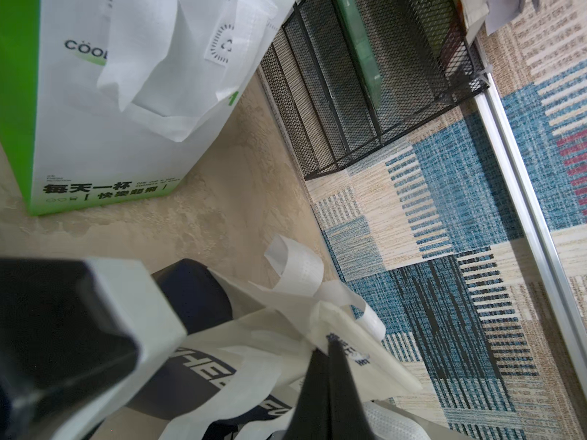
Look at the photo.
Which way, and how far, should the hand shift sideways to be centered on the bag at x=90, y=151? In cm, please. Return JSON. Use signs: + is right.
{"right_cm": -18.7}
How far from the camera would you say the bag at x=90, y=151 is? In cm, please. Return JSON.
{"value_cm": 19.1}
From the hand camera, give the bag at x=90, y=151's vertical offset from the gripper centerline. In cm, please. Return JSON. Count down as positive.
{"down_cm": -4.5}
